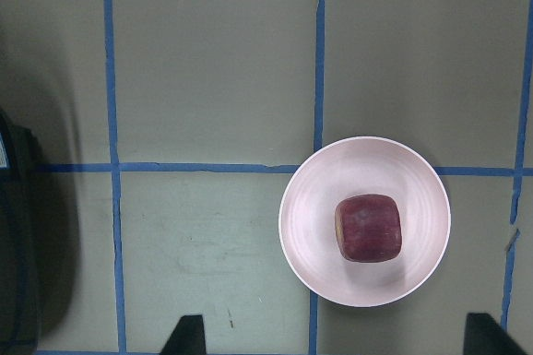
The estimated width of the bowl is 8in.
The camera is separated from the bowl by 20in.
